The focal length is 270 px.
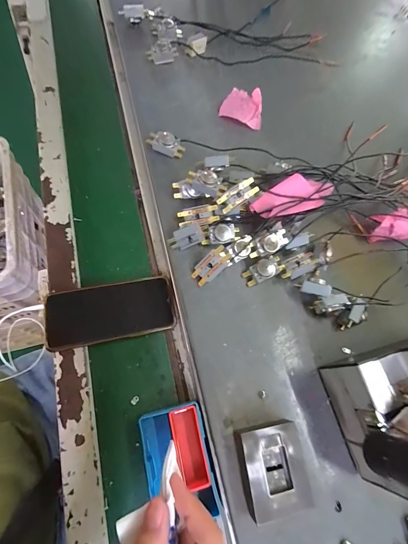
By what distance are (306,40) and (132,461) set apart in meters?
0.882

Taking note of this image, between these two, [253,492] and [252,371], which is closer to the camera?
[253,492]

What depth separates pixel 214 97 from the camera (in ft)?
1.694

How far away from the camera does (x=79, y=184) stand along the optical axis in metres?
0.442

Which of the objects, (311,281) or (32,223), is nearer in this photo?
(311,281)

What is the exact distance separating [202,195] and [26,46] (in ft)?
1.652

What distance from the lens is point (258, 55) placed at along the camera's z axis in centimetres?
58.0

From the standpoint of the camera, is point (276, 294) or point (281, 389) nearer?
point (281, 389)

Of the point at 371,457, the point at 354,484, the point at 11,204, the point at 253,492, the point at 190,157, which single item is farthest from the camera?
the point at 11,204

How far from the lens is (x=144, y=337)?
36.6cm

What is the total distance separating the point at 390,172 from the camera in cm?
51.7

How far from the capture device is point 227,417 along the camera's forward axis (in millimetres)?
316

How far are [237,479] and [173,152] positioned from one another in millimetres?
454

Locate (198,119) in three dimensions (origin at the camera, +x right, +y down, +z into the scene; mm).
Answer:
(-10, -280, 498)

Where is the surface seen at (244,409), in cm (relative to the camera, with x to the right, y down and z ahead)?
(4.9, 16.6, 32.3)

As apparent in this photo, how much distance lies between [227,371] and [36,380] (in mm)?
314

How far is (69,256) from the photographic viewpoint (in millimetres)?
386

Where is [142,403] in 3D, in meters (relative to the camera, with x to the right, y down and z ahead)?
(-0.077, 0.165, 0.337)

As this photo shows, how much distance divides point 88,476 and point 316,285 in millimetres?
360

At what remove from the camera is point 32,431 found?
37.1 centimetres

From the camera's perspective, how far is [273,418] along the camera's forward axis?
0.325 meters

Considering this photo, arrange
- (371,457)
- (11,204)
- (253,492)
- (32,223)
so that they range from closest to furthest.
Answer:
(371,457)
(253,492)
(11,204)
(32,223)

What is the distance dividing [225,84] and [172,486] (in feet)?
2.065
